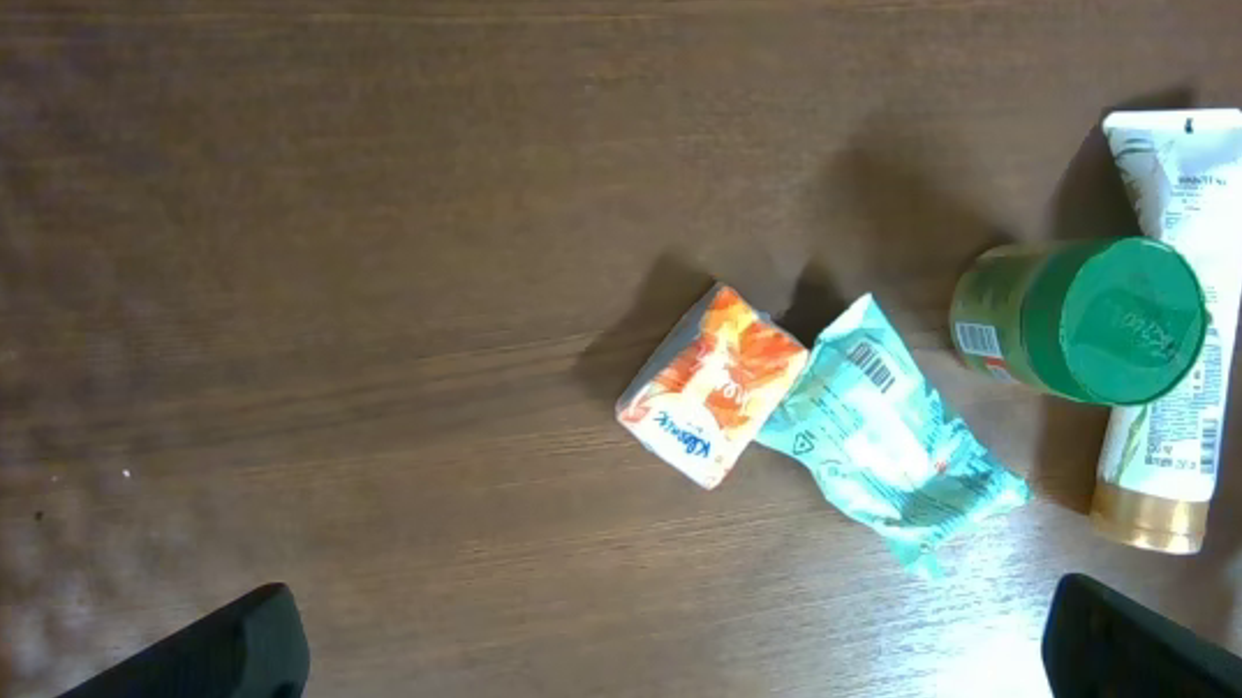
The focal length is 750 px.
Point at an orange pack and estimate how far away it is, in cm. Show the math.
Position in the image: (720, 370)
Opposite edges: (659, 453), (763, 317)
Size in pixels = sqrt((763 - 659)^2 + (453 - 317)^2) = 171 px
True size ≈ 7.3 cm
Depth = focal length * true size / size in pixels = 750 * 7.3 / 171 = 32.0 cm
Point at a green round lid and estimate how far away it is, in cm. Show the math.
Position in the image: (1111, 301)
Opposite edges: (1023, 321), (1208, 321)
Size in pixels = 1208 - 1023 = 185 px
True size ≈ 7.4 cm
Depth = focal length * true size / size in pixels = 750 * 7.4 / 185 = 30.0 cm
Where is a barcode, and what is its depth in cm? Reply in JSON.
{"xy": [972, 333], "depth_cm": 34.2}
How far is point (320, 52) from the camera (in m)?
0.307
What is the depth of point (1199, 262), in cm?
34.8
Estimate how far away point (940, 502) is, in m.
0.333
